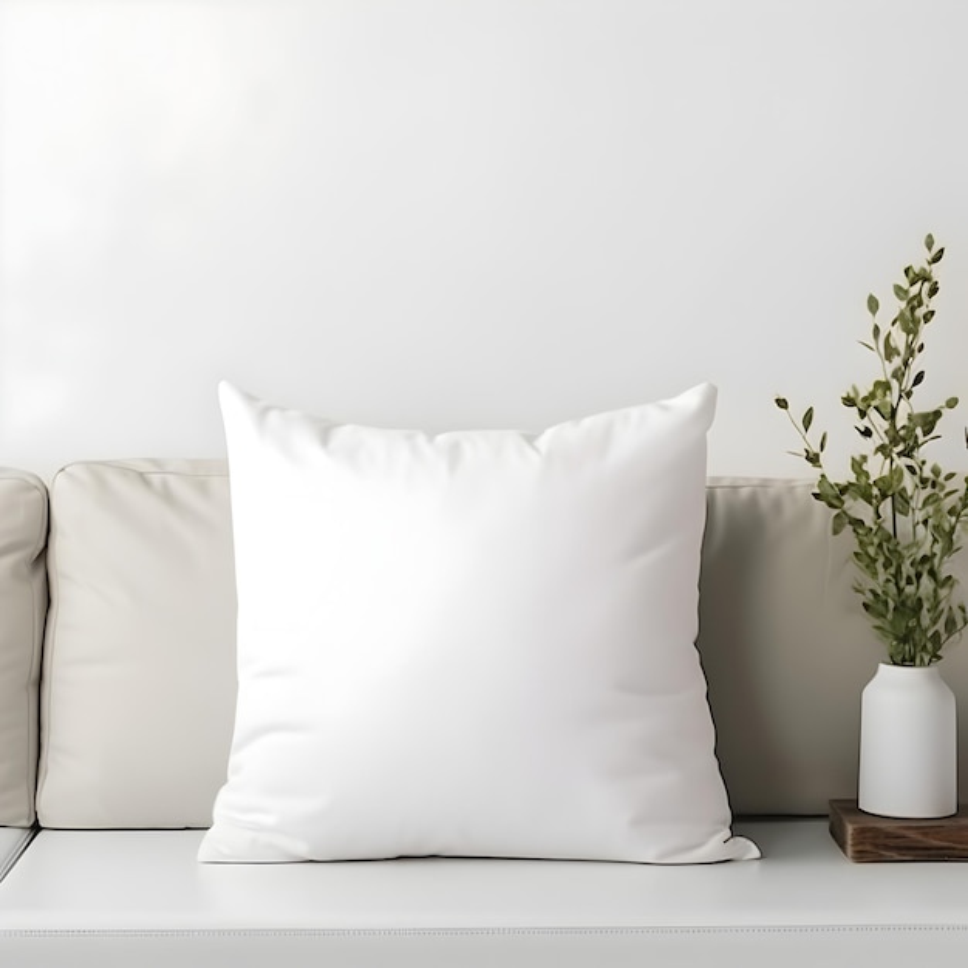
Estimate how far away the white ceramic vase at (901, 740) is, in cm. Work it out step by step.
Edges: (905, 666), (905, 818)
Physical span ≈ 13.1 cm
Apparent span = 818 − 666 = 152 px
Focal length ≈ 2340 px
Depth = focal length × physical span ÷ apparent span = 2340 × 13.1 ÷ 152 = 201.7 cm
